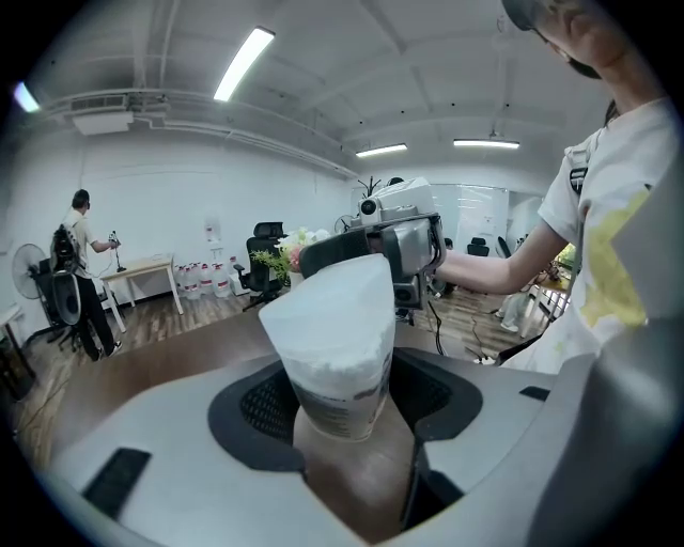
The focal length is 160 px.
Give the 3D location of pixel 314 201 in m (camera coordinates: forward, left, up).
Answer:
(4.070, 0.758, 1.881)

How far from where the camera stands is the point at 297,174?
351.9 centimetres

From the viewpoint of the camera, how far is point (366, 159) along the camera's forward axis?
165.75 inches

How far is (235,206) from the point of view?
2.592m

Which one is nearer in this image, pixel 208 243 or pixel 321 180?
pixel 208 243

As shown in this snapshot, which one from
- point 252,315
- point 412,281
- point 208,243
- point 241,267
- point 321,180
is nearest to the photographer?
point 412,281

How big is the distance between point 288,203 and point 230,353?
12.152 feet

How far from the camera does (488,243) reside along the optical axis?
2.935 m

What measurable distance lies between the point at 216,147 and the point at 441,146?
15.795 ft

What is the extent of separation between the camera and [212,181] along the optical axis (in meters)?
2.155

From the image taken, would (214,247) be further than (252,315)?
Yes

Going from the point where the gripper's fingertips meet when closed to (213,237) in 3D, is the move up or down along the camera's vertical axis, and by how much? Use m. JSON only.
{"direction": "up", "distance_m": 0.658}

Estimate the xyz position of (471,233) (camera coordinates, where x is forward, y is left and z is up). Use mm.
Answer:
(3120, -2980, 893)

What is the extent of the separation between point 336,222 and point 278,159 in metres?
2.351

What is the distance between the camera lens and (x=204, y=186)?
2077mm

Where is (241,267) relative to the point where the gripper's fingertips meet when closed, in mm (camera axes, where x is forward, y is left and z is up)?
(1581, 1190, 102)

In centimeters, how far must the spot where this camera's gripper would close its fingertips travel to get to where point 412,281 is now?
8.5

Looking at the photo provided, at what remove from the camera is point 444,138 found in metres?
2.823

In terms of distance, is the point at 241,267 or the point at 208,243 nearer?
the point at 241,267

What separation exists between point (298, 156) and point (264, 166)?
0.782m

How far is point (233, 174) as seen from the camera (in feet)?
7.935

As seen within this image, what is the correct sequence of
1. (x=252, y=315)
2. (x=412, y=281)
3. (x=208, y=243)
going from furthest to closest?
(x=208, y=243)
(x=252, y=315)
(x=412, y=281)

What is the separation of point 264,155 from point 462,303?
4.656 m

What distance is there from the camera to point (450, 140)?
2758 millimetres

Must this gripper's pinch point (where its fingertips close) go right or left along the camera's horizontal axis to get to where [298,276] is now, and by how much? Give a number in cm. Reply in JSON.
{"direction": "left", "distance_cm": 13.0}

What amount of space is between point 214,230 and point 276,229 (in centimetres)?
176.4

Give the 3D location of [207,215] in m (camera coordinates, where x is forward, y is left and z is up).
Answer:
(2.234, 2.342, 0.982)
